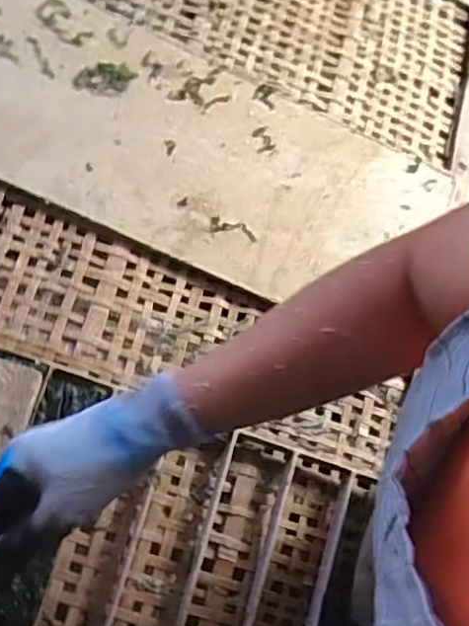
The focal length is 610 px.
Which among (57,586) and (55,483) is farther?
(57,586)

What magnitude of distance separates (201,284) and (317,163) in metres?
0.194

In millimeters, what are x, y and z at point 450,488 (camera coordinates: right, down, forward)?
(85, 73, 247)

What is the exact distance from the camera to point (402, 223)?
2.377ft

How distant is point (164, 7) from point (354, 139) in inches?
10.22

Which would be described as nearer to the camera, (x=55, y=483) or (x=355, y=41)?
(x=55, y=483)

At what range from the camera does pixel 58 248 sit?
24.19 inches

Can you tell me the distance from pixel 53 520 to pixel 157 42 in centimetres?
55.7

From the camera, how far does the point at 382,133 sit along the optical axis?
0.815m

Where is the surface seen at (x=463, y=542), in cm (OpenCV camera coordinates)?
(8.8, 9.1, 23.6)

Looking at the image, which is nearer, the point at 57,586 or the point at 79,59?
the point at 57,586

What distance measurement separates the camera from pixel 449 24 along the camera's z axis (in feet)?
3.176

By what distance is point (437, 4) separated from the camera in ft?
3.206

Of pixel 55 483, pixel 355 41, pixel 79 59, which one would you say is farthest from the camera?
pixel 355 41

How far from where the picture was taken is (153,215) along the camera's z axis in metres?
0.654

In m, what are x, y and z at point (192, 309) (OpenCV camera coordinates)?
(-0.046, 0.004, 0.629)

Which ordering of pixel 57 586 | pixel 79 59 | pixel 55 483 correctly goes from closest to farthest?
pixel 55 483
pixel 57 586
pixel 79 59

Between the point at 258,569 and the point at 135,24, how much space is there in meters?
0.591

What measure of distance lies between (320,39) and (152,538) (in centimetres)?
64.1

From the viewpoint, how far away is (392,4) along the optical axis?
94.0cm

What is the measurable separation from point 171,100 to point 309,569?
0.505 meters

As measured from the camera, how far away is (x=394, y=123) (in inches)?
32.92

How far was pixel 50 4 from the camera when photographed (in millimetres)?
714
